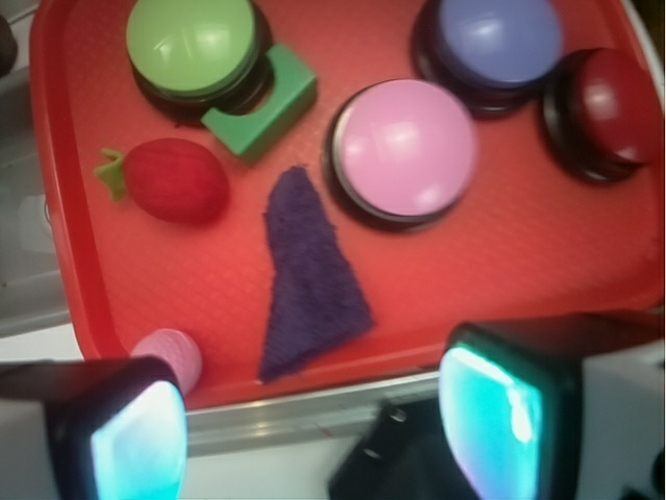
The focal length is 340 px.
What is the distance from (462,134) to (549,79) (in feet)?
0.268

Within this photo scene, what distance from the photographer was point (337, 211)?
0.206m

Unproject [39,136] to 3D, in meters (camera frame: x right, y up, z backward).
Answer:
(-0.165, 0.070, -0.190)

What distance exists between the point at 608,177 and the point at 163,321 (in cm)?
29.0

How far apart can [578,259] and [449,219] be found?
8.9 cm

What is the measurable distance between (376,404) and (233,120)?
7.05 inches

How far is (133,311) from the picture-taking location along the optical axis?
0.690ft

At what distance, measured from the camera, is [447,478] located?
164mm

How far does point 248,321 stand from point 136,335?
71mm

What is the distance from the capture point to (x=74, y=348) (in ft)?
0.714

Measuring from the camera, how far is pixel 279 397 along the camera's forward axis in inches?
8.03

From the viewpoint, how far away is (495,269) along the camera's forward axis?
209 millimetres

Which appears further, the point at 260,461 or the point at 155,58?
the point at 260,461

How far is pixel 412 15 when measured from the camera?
0.669 feet

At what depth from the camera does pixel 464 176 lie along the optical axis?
17.8 centimetres

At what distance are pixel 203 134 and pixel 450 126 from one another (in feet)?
0.464

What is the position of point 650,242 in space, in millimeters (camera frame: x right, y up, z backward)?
(225, 9, -208)

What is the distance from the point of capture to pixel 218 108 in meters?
0.186

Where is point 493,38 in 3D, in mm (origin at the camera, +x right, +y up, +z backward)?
(95, 117, -174)
